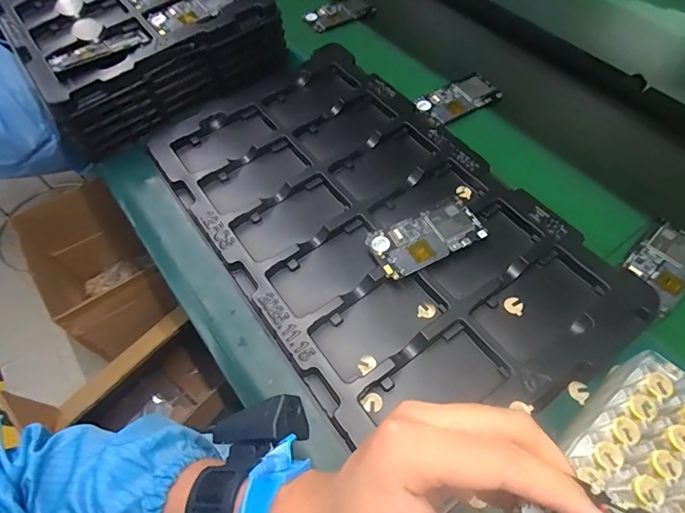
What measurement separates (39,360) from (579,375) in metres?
1.286

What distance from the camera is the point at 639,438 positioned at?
32.8 centimetres

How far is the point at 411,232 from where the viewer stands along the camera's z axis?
1.585 feet

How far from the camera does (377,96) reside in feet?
2.054

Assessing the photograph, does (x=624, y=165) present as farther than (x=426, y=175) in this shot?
Yes

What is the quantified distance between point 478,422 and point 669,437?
22.8 cm

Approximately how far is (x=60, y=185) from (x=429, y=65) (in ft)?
3.968

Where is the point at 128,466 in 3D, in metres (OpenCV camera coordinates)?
(-0.140, 0.138, 0.284)

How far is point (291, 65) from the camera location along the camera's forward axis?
2.156ft

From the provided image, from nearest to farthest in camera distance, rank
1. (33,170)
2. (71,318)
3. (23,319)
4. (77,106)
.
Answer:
(77,106)
(71,318)
(33,170)
(23,319)

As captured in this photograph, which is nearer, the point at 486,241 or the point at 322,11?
the point at 486,241

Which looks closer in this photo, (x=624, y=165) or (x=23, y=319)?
(x=624, y=165)

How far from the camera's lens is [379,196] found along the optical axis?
0.526m

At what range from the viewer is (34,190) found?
4.525ft

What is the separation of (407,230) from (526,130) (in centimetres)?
82.5

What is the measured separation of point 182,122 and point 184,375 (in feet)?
1.856

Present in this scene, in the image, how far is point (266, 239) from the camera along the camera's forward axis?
507 mm

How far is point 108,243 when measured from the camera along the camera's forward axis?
1.215m

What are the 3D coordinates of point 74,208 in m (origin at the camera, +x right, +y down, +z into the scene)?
(-0.704, -0.125, 1.138)

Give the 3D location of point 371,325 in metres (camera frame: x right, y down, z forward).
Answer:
(0.030, 0.071, 0.449)

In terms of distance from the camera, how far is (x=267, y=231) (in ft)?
1.692

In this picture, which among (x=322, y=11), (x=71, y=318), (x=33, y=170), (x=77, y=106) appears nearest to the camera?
(x=77, y=106)

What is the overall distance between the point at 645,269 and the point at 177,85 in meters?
0.634
